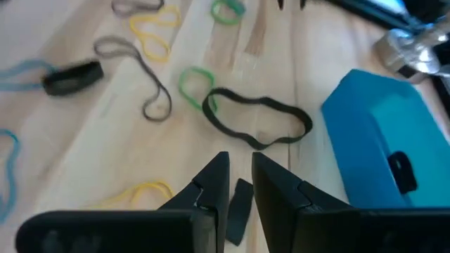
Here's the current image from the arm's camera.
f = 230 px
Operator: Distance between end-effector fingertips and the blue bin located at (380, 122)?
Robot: Roughly 13.8 inches.
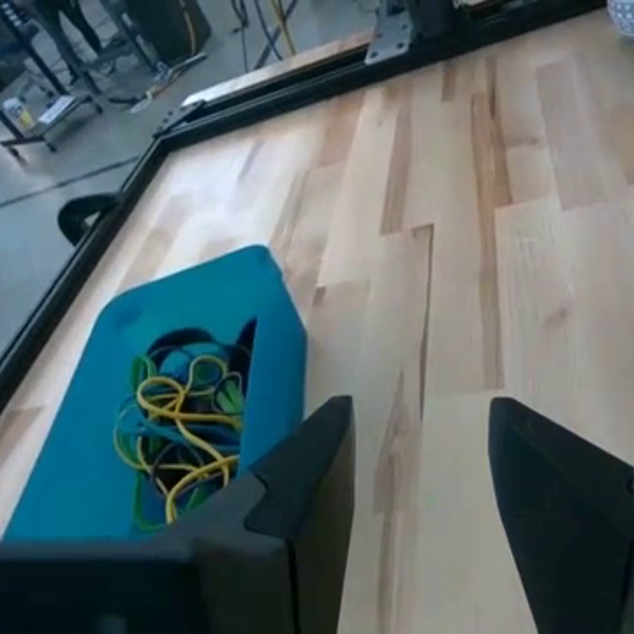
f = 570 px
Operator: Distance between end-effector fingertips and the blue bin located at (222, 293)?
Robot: Roughly 11.2 inches.
